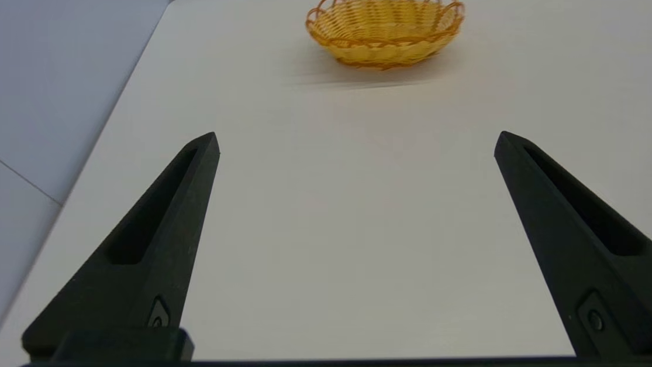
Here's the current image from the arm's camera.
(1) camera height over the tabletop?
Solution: It's 0.293 m up.
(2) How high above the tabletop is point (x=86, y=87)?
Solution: It's 0.040 m up.
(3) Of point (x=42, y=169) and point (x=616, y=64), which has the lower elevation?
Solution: It's point (x=616, y=64).
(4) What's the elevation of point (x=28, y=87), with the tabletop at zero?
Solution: It's 0.090 m up.
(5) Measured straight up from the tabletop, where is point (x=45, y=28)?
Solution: Its height is 0.113 m.
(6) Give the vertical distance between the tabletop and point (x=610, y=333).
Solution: It's 0.209 m up.
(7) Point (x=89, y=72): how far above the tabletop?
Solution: Its height is 0.047 m.
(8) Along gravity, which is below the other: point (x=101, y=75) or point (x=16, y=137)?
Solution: It's point (x=101, y=75).
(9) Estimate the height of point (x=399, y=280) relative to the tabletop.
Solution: Its height is 0.000 m.
